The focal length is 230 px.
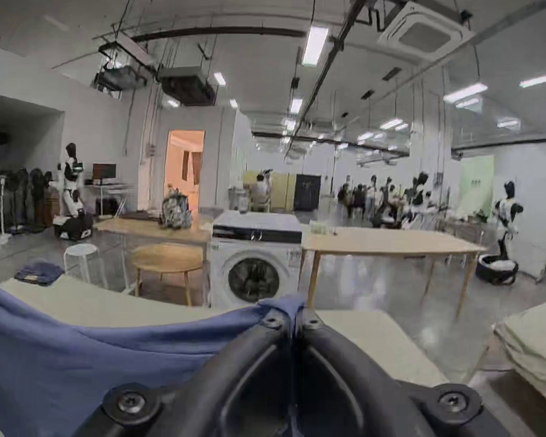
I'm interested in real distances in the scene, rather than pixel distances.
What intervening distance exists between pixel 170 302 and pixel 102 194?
4233mm

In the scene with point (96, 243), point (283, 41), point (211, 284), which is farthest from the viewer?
point (283, 41)

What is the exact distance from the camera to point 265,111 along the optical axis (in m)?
8.04

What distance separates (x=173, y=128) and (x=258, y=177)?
9.416 ft

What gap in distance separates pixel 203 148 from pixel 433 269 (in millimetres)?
5937

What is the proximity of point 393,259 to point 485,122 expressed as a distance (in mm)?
7298

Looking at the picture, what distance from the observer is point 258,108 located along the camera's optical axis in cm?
803.6

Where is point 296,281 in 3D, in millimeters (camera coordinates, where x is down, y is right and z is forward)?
(418, 148, 1478)

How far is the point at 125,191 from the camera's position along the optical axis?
5.11 m

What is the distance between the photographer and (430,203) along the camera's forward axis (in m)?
3.62

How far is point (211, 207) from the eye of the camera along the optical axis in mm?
6253

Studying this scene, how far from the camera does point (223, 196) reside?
20.535 feet

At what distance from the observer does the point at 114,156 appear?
5.08 metres

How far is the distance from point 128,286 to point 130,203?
4.41m

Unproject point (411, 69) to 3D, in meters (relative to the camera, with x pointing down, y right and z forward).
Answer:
(-4.618, 4.208, 5.225)

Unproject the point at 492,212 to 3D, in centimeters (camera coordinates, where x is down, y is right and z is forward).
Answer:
(-5.2, 344.1, 249.2)

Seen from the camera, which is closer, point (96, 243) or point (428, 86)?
point (96, 243)

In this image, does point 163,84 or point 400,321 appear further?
point 163,84

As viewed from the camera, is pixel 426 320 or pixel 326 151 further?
pixel 326 151

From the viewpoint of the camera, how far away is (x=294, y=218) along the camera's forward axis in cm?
183.7

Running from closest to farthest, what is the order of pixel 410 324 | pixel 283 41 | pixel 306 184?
pixel 410 324
pixel 283 41
pixel 306 184

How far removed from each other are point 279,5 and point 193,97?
3213 millimetres
